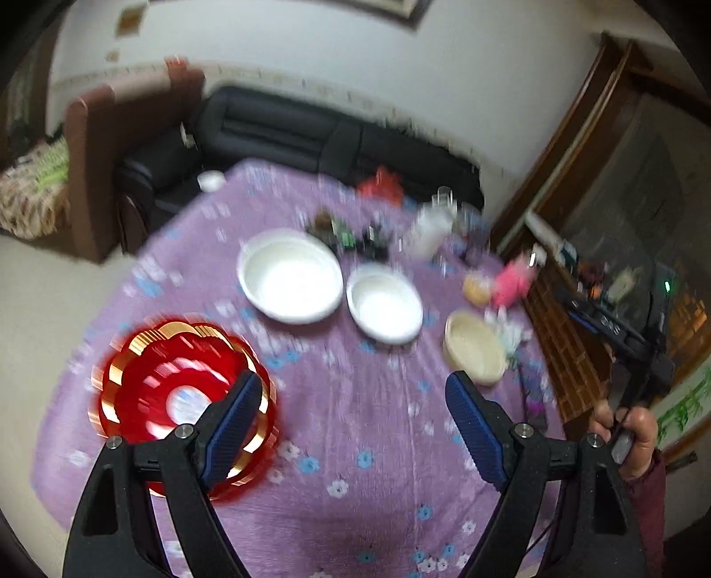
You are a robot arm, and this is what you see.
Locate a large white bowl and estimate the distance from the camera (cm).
(289,275), 42.6cm
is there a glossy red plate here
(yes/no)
Yes
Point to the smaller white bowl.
(385,302)
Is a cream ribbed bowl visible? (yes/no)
Yes
